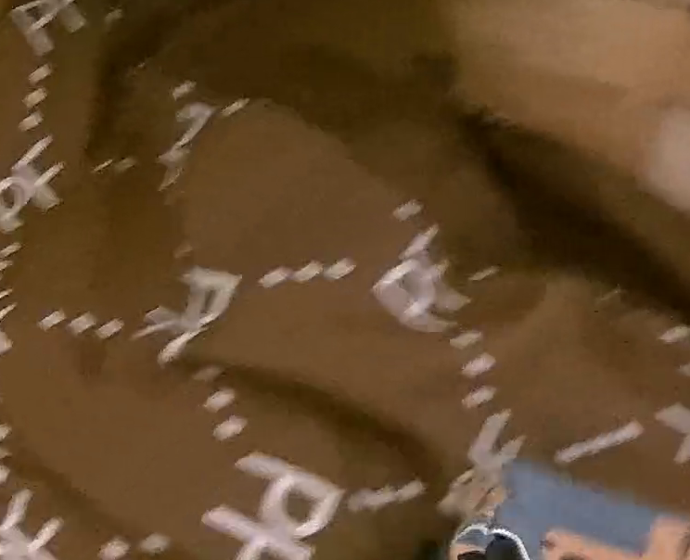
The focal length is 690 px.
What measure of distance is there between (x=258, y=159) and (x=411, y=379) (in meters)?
0.084

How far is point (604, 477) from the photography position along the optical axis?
181 millimetres

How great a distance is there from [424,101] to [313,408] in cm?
17.9

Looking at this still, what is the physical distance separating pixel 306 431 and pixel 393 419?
22 millimetres

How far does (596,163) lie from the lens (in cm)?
28.1

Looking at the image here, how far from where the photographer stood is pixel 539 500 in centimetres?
16.9

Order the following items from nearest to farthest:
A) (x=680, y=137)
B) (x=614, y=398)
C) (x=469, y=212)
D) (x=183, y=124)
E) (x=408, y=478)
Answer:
(x=408, y=478), (x=614, y=398), (x=183, y=124), (x=469, y=212), (x=680, y=137)

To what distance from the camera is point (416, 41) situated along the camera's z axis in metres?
0.384

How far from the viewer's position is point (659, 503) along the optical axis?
0.177 metres

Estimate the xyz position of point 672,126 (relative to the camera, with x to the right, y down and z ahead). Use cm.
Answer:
(18.0, -9.3, 35.3)

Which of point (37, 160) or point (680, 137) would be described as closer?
point (37, 160)

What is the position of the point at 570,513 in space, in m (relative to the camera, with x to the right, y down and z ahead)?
(0.059, 0.061, 0.167)

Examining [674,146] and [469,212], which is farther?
[674,146]

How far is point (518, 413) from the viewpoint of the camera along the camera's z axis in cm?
18.3

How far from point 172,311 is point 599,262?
0.536ft

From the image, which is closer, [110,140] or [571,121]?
[110,140]

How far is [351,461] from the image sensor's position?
16.8 cm

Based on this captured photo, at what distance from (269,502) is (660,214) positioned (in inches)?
7.46

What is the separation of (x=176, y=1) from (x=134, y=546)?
0.699 ft

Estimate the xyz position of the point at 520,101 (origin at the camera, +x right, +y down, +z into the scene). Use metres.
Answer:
(0.095, -0.102, 0.370)

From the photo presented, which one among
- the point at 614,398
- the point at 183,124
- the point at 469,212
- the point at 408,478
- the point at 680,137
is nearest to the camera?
the point at 408,478

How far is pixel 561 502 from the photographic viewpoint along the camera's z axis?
169 millimetres

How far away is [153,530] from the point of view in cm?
15.2
